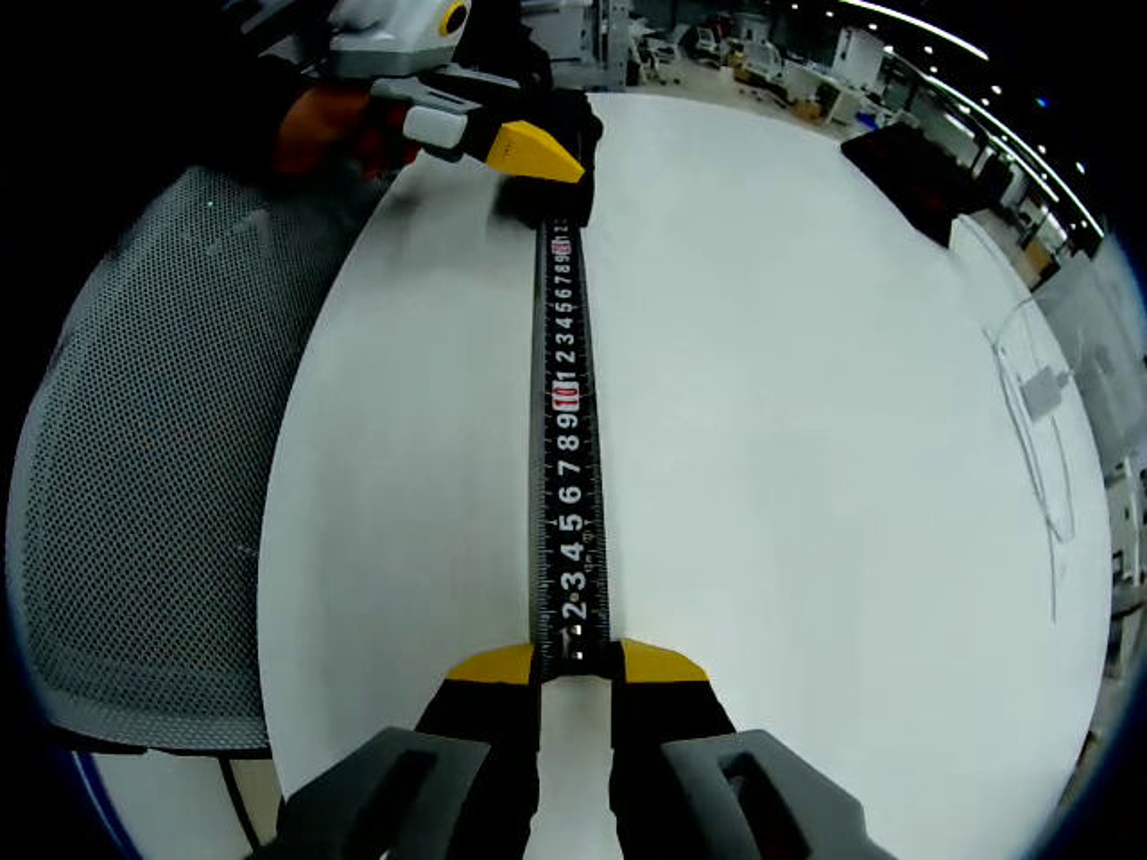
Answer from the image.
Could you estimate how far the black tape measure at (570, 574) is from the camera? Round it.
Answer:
11 centimeters
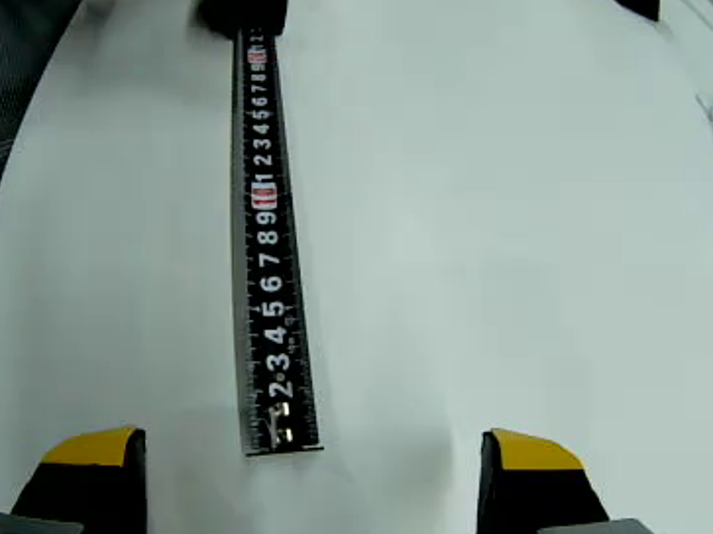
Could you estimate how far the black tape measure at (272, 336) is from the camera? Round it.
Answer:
15 centimeters
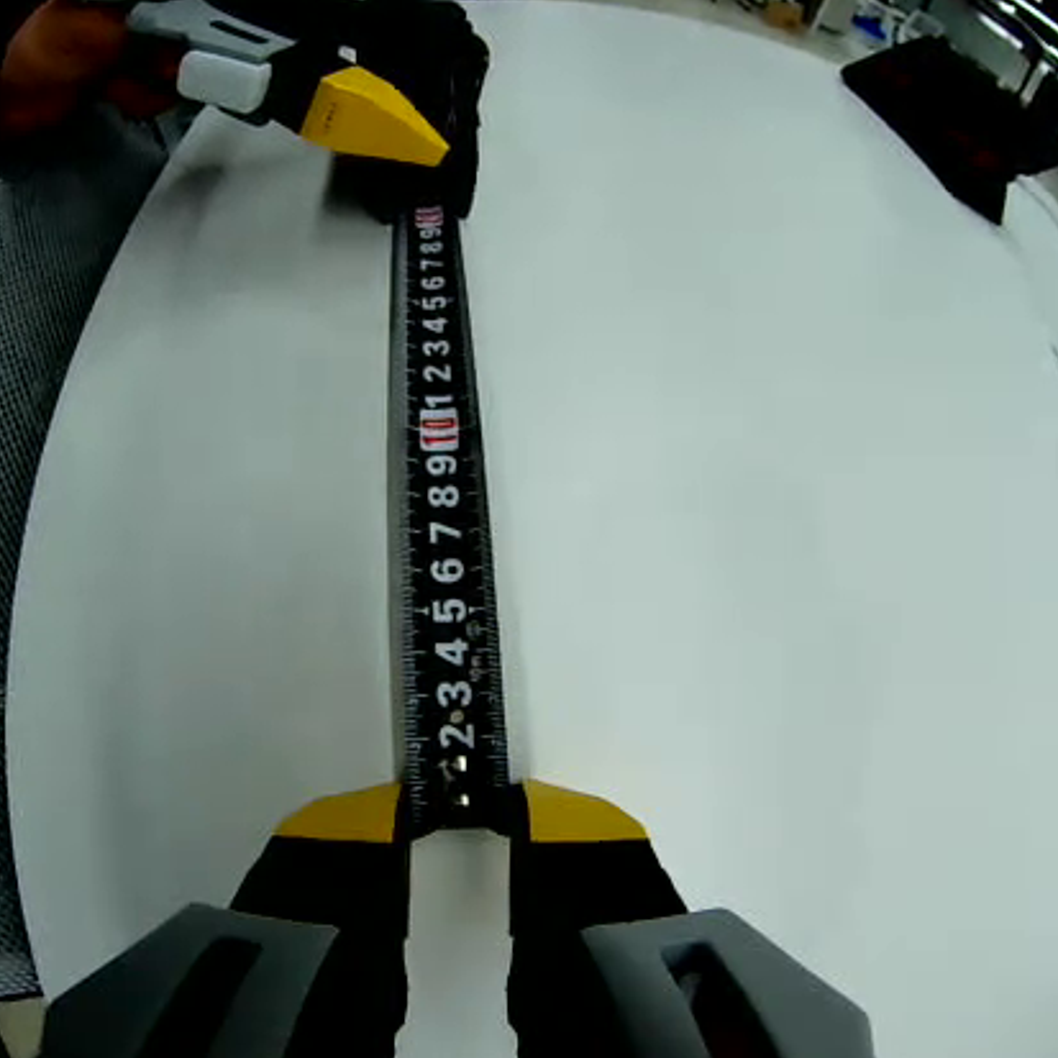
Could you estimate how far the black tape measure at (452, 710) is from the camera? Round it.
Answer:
11 centimeters
